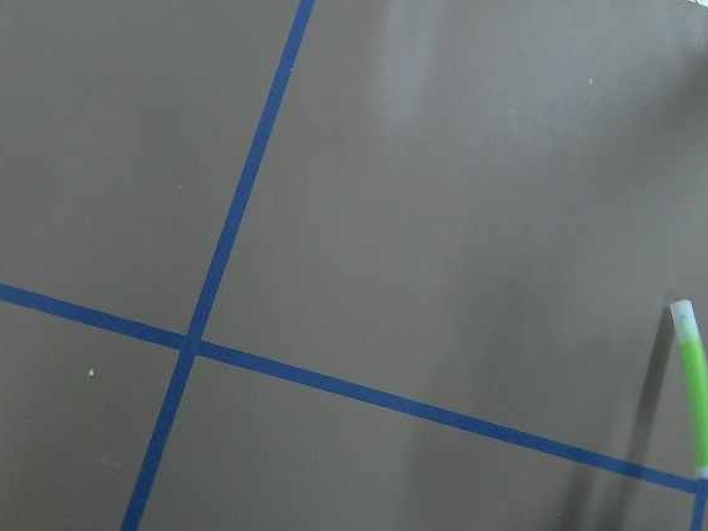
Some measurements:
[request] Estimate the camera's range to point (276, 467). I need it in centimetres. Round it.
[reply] 38
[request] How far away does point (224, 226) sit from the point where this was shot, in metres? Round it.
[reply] 0.39
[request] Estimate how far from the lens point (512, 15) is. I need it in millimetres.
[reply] 462
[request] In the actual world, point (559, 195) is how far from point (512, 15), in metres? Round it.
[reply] 0.15
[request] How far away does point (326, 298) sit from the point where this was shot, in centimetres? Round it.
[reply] 40
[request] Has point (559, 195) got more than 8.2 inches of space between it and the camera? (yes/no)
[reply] Yes.
